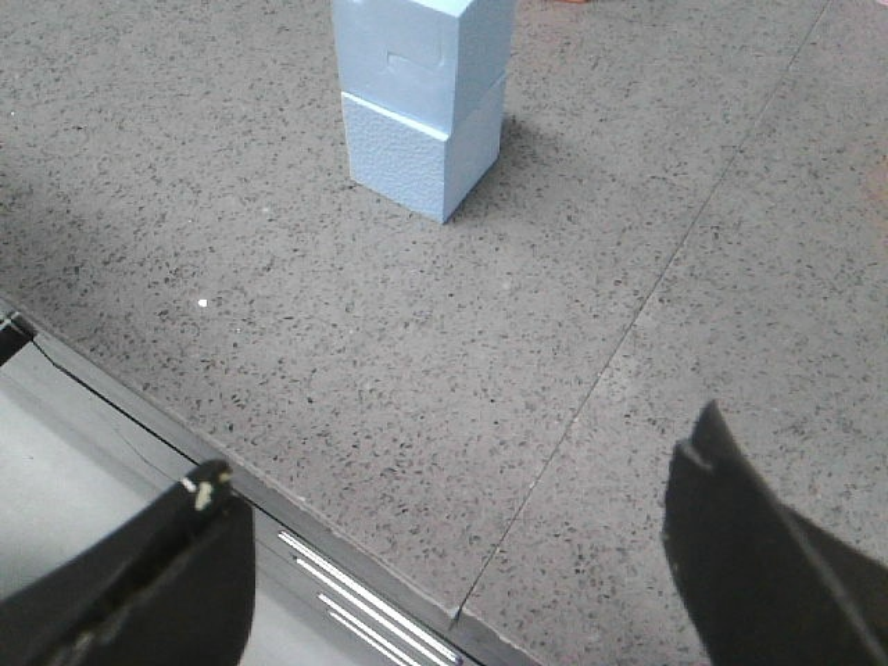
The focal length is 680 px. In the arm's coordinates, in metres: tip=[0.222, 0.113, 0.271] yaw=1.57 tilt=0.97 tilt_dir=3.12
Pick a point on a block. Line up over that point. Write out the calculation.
Block: pixel (418, 165)
Spot straight below the gripper: (445, 661)
Offset right in the image ≈ -0.010 m
Offset up in the image ≈ 0.211 m
Image right, in the arm's axes = (cos(yaw), sin(yaw)) = (cos(1.57), sin(1.57)) = (0.001, 1.000)
Image up, in the arm's axes = (-sin(yaw), cos(yaw)) = (-1.000, 0.001)
Move = offset right × image right + offset up × image up = -0.010 × (0.001, 1.000) + 0.211 × (-1.000, 0.001) = (-0.211, -0.010) m
Target = tip + move = (0.222, 0.113) + (-0.211, -0.010) = (0.011, 0.103) m
Length of the move = √((-0.211)² + (-0.010)²) = 0.211 m
Lined up to begin with (within 0.02 m)? 0.211 ≥ 0.02, so no
